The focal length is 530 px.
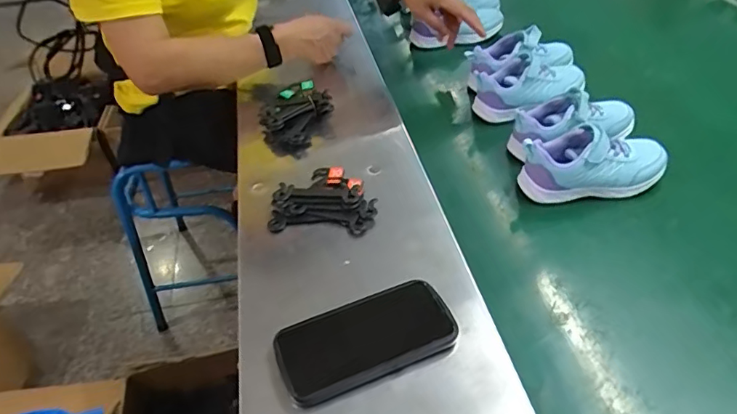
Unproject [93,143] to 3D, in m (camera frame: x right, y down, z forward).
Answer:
(-0.893, -0.206, 1.713)

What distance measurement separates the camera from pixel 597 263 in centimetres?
58.9

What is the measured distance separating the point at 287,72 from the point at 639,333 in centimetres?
64.3

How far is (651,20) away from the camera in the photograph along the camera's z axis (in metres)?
1.234

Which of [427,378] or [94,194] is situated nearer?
[427,378]

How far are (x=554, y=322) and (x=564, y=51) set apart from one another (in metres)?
0.501

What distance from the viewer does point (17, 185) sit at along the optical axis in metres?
1.859

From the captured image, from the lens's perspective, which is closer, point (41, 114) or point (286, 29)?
point (286, 29)

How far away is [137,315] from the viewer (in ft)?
4.501

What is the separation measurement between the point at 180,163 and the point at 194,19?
32.7 cm

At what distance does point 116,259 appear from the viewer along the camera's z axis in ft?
4.997

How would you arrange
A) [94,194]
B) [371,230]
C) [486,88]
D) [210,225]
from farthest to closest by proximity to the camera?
[94,194], [210,225], [486,88], [371,230]

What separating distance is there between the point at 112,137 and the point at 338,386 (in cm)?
151.3

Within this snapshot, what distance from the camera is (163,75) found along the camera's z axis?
0.802 metres

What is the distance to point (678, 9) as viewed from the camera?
1219mm

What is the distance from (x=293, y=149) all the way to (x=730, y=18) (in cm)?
102.8

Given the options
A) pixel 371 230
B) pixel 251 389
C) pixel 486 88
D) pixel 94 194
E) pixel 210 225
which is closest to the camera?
pixel 251 389

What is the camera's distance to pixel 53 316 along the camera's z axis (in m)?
1.405

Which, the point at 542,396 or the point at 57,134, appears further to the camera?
the point at 57,134

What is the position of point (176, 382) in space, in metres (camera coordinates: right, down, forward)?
(-0.381, 0.348, 1.046)

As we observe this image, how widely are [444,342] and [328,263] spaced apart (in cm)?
15.7

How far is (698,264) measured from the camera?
567 mm

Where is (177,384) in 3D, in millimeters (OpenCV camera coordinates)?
(-378, 352, 1047)
